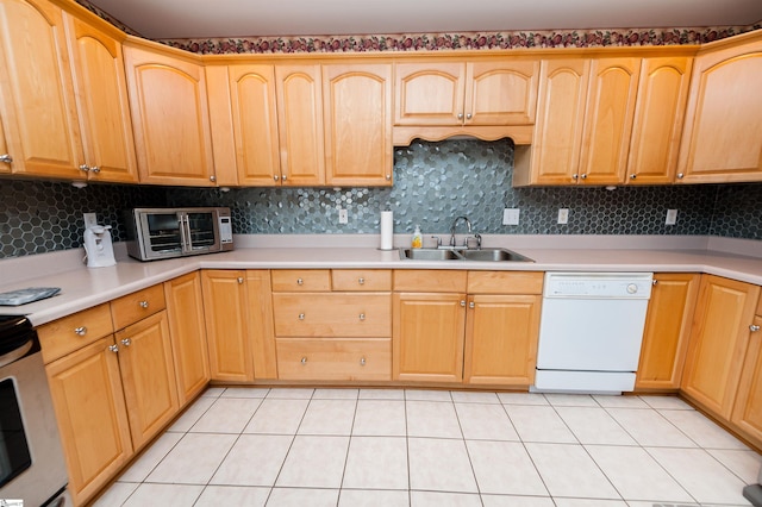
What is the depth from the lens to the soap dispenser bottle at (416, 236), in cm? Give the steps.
Edges: (418, 225), (416, 248)
Physical span across the view ≈ 17.6 cm
Apparent span = √((418 - 416)² + (248 - 225)²) = 23 px
Focal length ≈ 310 px
Distance from the camera = focal length · physical span / apparent span = 310 · 17.6 / 23 = 237.2 cm
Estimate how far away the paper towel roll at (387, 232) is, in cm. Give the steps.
Edges: (386, 210), (386, 250)
Physical span across the view ≈ 29.0 cm
Apparent span = 250 - 210 = 40 px
Distance from the camera = focal length · physical span / apparent span = 310 · 29.0 / 40 = 224.8 cm
